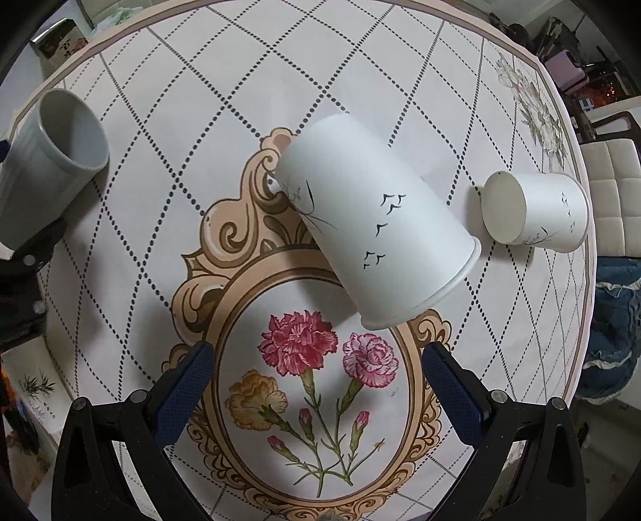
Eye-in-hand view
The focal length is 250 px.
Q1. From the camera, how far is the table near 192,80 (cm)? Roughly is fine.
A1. I'd say 13cm.

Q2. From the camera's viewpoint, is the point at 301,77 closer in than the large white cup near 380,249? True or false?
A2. false

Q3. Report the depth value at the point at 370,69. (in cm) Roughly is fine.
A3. Its depth is about 14cm.

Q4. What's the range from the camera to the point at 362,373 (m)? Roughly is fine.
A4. Looks like 0.16m.

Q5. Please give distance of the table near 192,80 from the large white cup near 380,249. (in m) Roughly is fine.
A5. Straight line: 0.18m.

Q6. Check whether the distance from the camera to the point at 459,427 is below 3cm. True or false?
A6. false

